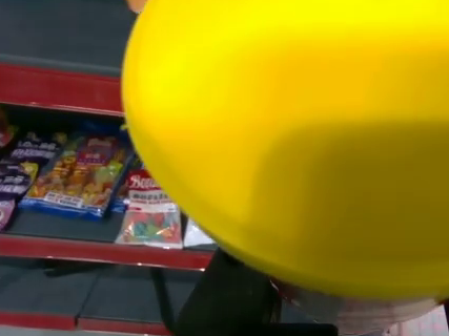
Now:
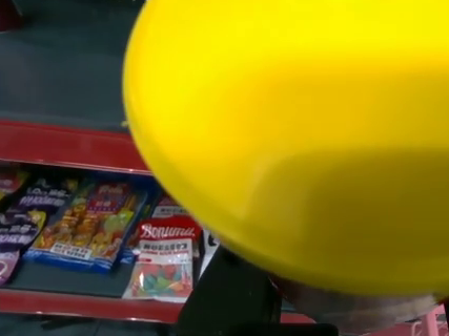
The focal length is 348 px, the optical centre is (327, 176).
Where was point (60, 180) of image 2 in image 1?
[49, 133]
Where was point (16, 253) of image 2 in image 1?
[11, 202]
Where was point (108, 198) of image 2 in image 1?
[97, 151]
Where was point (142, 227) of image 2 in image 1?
[131, 178]
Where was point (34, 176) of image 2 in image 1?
[23, 130]
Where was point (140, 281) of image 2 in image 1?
[131, 228]
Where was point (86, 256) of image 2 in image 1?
[78, 205]
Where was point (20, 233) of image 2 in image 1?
[14, 183]
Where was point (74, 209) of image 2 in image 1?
[64, 161]
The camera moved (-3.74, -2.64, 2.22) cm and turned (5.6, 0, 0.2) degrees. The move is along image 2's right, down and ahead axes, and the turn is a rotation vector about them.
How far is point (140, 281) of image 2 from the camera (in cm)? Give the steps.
Match in image 1: (131, 228)
Lens distortion: small
Corrected for the turn = (131, 228) rotated by (-5.6, 0, -0.2) degrees = (127, 264)
Parallax in y = 264 - 281 = -17 px
Pixels from centre = 264 - 176 = 88 px
Depth = (focal length * move down - pixels from centre * move ahead) / parallax = (348 * (-2.64) - 88 * 2.22) / (-17) = (-918.72 - 195.36) / (-17) = -1114.08 / (-17) = 65.5 cm
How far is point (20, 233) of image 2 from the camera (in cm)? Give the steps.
Match in image 1: (14, 183)
Lens distortion: small
Corrected for the turn = (14, 183) rotated by (-5.6, 0, -0.2) degrees = (12, 218)
Parallax in y = 218 - 233 = -15 px
Pixels from centre = 218 - 176 = 42 px
Depth = (focal length * move down - pixels from centre * move ahead) / parallax = (348 * (-2.64) - 42 * 2.22) / (-15) = (-918.72 - 93.24) / (-15) = -1011.96 / (-15) = 67.5 cm
